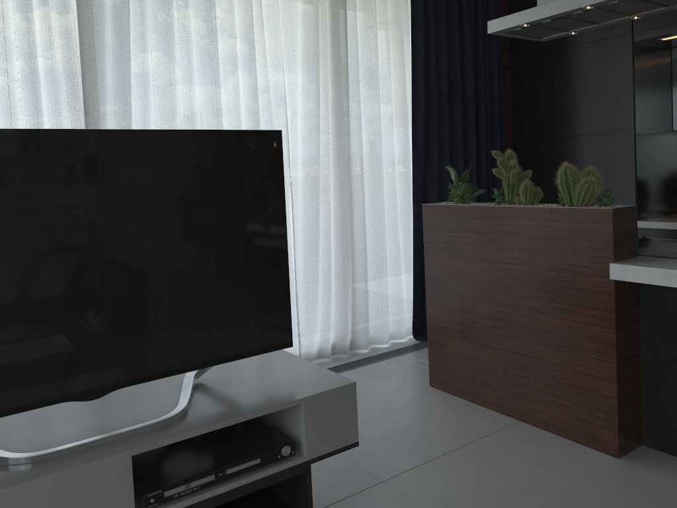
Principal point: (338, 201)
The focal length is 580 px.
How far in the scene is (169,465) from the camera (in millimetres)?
1567

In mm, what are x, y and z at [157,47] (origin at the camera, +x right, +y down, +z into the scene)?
(-924, -789, 2983)

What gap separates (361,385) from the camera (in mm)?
3145

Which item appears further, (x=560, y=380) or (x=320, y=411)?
(x=560, y=380)

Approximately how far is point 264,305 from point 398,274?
7.08 feet

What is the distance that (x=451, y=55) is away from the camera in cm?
411

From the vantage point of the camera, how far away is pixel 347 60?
11.8ft

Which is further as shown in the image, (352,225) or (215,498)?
(352,225)

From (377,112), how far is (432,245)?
1.11 meters

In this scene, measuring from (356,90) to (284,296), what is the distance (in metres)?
2.08

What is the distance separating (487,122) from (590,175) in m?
2.02

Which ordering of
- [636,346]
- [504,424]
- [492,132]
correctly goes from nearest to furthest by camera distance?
[636,346] → [504,424] → [492,132]

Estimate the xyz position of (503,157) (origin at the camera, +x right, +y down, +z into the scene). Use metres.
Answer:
(0.76, -0.21, 2.70)

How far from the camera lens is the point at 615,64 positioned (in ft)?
12.1

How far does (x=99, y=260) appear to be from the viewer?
1553 mm

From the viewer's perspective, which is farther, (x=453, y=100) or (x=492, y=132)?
(x=492, y=132)

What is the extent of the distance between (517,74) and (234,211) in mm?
3178

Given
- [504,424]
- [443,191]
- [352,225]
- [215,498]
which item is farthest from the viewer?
[443,191]

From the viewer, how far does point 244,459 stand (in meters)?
1.58

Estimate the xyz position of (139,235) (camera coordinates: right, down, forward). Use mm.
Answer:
(-550, 94, 1611)

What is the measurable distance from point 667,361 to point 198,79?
100 inches

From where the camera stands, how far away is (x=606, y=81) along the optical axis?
376 centimetres

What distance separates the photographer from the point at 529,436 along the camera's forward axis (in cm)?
246
